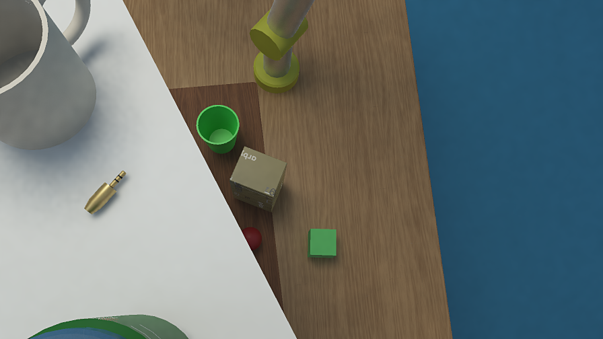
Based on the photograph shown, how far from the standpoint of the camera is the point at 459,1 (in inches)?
78.39

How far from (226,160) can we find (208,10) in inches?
13.25

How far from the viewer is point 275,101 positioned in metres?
0.964

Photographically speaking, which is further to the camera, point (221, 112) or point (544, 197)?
point (544, 197)

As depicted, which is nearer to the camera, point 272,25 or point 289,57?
point 272,25

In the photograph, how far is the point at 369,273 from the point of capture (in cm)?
88.6

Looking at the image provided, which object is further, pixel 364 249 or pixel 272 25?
pixel 364 249

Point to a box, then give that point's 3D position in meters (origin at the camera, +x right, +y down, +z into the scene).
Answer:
[258,179], at (-0.071, 0.016, 0.778)

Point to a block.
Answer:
(322, 243)

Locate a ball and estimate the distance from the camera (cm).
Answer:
[252,237], 84.3 cm

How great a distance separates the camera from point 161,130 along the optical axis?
353 mm

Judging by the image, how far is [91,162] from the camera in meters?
0.342

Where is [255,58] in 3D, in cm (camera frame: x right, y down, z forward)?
(-9.3, -22.2, 95.2)

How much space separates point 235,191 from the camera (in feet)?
2.753

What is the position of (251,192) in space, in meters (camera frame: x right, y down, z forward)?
(-0.085, 0.039, 0.802)

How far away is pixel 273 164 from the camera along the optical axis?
78.7cm

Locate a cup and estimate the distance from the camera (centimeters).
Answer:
(218, 128), 92.9 centimeters

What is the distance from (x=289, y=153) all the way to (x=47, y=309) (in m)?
0.652

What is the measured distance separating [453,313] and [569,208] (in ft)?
1.997

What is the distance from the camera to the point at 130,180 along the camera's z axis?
341 mm

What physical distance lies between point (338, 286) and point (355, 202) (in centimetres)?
16.3
